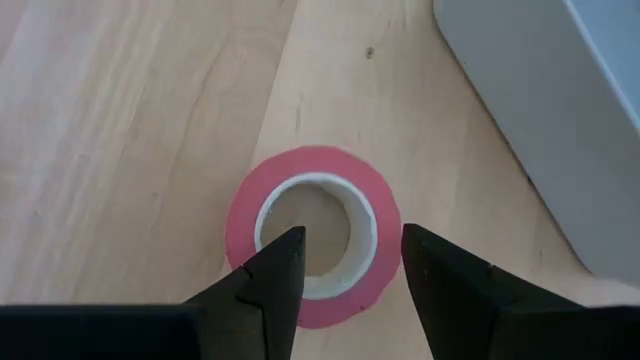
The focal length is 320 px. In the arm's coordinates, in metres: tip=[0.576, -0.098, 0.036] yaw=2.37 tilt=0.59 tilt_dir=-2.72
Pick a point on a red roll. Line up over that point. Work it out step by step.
Red roll: at (343, 291)
Where the gripper would land: (334, 237)
Error right in the image ≈ -0.003 m
Error up in the image ≈ -0.018 m
Image right, in the arm's axes = (cos(yaw), sin(yaw)) = (cos(2.37), sin(2.37)) = (-0.717, 0.697)
Image up, in the arm's axes = (-sin(yaw), cos(yaw)) = (-0.697, -0.717)
Move = error right × image right + error up × image up = -0.003 × (-0.717, 0.697) + (-0.018) × (-0.697, -0.717) = (0.015, 0.011) m
Goal = tip + move = (0.576, -0.098) + (0.015, 0.011) = (0.591, -0.087) m
Length of the move = √(0.015² + 0.011²) = 0.019 m
Lined up already (within 0.02 m)? 0.019 < 0.02, so yes
